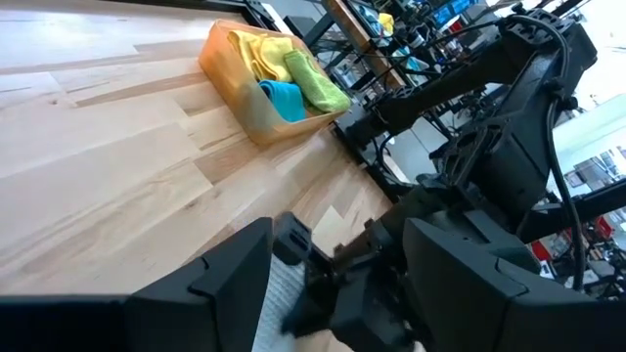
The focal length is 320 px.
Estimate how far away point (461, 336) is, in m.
0.074
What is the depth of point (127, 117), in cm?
34.0
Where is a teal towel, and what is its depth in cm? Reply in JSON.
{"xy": [284, 93], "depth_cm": 48.4}
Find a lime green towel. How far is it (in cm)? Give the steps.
Pixel: (329, 99)
Opposite edges: (286, 53), (339, 111)
Size in pixels = √((339 - 286)² + (111 - 53)²) = 79 px
Real size ≈ 13.9 cm
Distance from the camera = focal length × real size / size in pixels = 320 × 13.9 / 79 = 56.3 cm
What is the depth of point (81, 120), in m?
0.302
